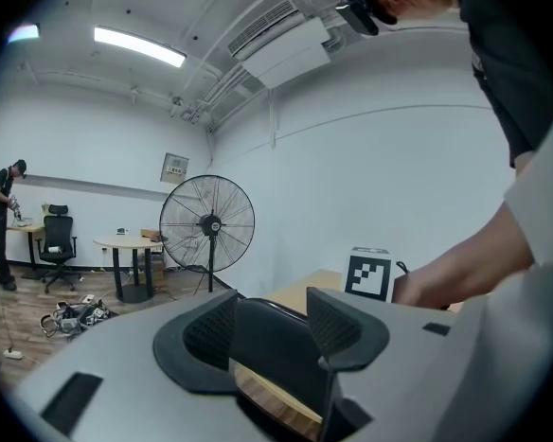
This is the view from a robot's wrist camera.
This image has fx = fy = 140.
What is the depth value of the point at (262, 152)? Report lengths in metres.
1.85 metres.
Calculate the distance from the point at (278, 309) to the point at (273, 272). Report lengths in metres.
1.38 metres.
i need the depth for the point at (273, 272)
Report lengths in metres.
1.57 metres.
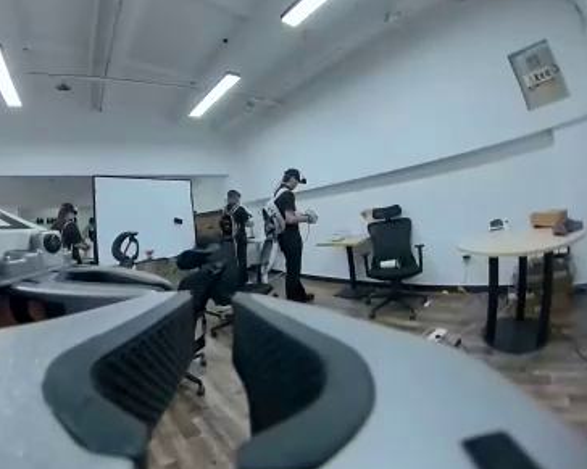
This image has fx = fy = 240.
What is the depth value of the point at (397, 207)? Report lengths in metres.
3.16 metres.
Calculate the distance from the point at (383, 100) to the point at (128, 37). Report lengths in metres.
3.30 metres.
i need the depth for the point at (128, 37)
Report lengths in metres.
1.77 metres.
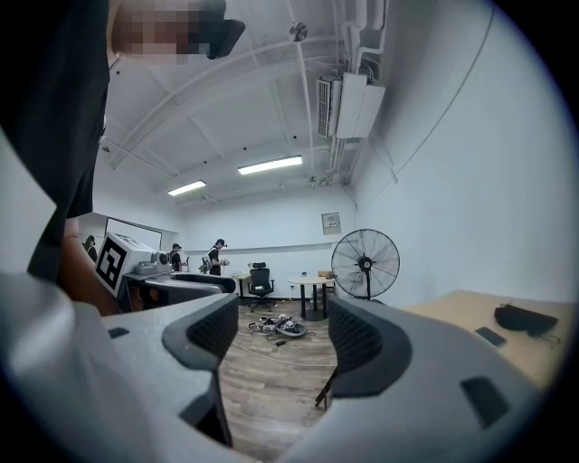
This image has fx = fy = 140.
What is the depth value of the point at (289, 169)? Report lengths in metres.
3.33 metres.
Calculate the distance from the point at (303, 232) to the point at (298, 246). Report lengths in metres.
0.39 metres.
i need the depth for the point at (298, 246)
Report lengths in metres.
3.70 metres.
